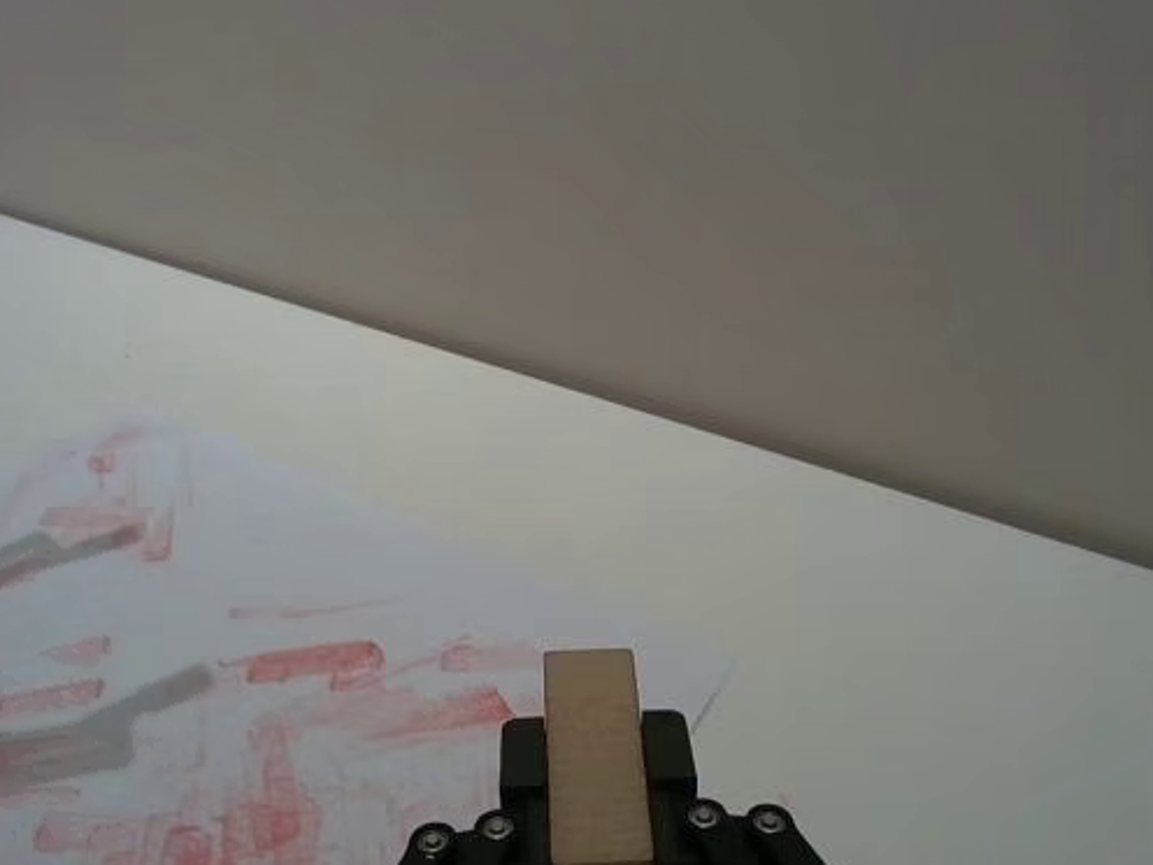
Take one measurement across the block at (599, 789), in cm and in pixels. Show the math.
Actual size ≈ 1.7 cm
Edge pixels: (546, 792), (650, 787)
Size in the image = √((650 - 546)² + (792 - 787)²) = 104 px
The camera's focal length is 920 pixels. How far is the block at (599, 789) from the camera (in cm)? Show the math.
Depth = focal length × actual size / size in the image = 920 × 1.7 / 104 = 15.0 cm
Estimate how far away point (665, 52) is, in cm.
34.4
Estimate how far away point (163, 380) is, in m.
0.42
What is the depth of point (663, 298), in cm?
38.8
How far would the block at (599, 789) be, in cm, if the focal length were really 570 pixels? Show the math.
Depth = focal length × actual size / size in the image = 570 × 1.7 / 104 = 9.3 cm
